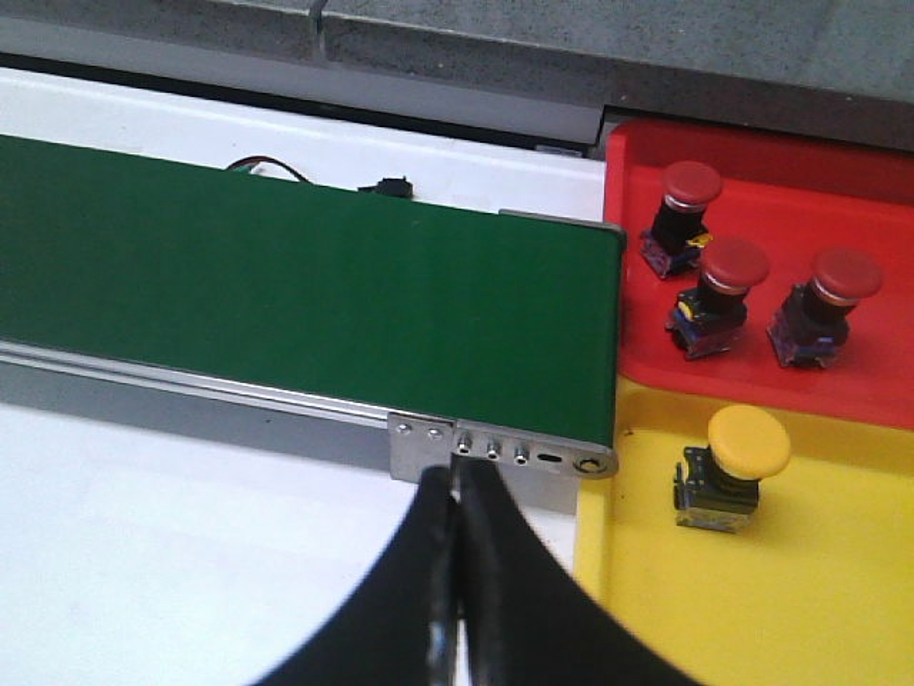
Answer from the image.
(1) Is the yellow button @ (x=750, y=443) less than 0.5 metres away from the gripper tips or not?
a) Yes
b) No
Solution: a
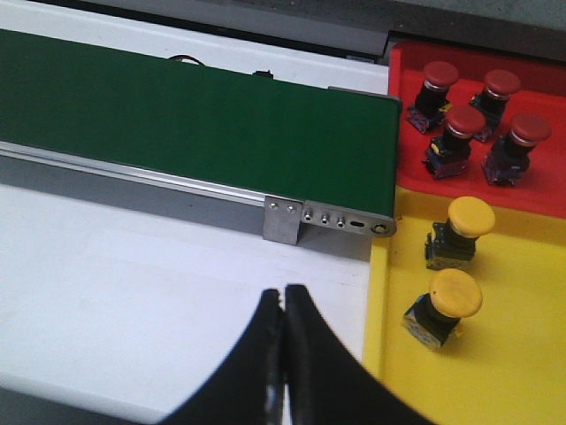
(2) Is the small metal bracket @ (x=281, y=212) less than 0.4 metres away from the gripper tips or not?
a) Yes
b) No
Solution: a
